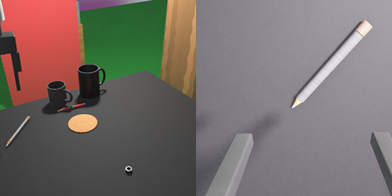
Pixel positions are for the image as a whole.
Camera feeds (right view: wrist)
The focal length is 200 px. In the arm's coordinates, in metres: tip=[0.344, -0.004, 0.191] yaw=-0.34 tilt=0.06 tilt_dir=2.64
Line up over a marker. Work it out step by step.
Marker: pixel (333, 61)
Spot straight below the gripper: (317, 61)
Error right in the picture ~ 0.020 m
Error up in the picture ~ 0.005 m
Picture right, in the arm's axes = (cos(yaw), sin(yaw)) = (cos(-0.34), sin(-0.34)) = (0.943, -0.333)
Picture up, in the arm's axes = (-sin(yaw), cos(yaw)) = (0.333, 0.943)
Move = error right * picture right + error up * picture up = 0.020 * (0.943, -0.333) + 0.005 * (0.333, 0.943) = (0.021, -0.002) m
Target = tip + move = (0.344, -0.004) + (0.021, -0.002) = (0.365, -0.006) m
Length of the move = sqrt(0.021**2 + (-0.002)**2) = 0.021 m
Lined up before the move (within 0.02 m)? 0.021 >= 0.02, so no
